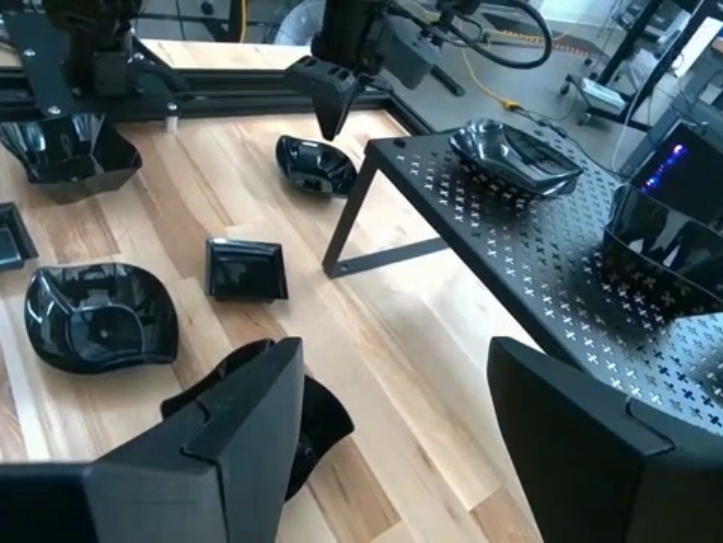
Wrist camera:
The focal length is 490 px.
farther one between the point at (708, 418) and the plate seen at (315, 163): the plate seen at (315, 163)
